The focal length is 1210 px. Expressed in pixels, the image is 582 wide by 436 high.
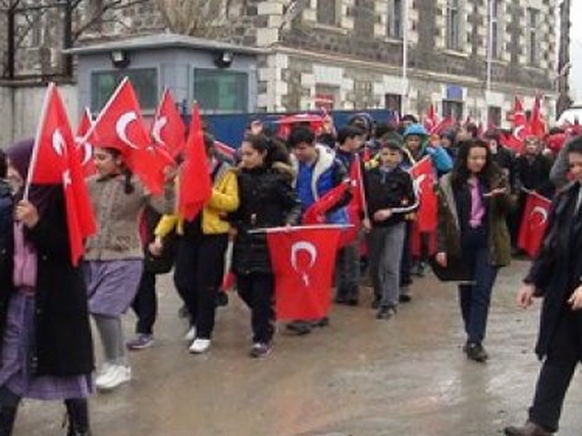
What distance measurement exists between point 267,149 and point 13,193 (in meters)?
3.02

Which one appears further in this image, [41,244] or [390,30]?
[390,30]

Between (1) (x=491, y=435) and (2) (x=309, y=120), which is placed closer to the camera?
(1) (x=491, y=435)

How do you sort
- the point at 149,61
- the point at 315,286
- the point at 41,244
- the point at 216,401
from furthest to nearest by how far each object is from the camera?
the point at 149,61, the point at 315,286, the point at 216,401, the point at 41,244

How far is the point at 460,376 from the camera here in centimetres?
821

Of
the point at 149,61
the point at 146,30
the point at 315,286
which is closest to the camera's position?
the point at 315,286

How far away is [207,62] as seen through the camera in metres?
17.4

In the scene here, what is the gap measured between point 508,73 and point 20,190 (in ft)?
110

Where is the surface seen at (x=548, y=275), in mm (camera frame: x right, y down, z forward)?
(1348, 302, 6529)

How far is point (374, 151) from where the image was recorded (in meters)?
11.2

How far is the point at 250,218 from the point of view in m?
8.82

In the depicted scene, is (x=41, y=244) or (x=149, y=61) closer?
(x=41, y=244)

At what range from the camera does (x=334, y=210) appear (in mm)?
10203

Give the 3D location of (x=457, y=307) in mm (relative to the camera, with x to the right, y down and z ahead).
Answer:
(1495, 816, 11156)

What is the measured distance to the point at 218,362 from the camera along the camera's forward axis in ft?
27.8

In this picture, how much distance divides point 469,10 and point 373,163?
25969 mm

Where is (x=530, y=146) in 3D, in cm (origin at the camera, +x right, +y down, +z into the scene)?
(277, -83, 1442)

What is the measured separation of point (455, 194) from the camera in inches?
348

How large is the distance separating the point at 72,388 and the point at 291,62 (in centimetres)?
2240

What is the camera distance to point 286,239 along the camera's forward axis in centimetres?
900

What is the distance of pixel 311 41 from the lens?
28578 millimetres

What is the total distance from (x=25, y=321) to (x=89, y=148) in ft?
8.22

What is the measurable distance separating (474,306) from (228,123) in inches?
333
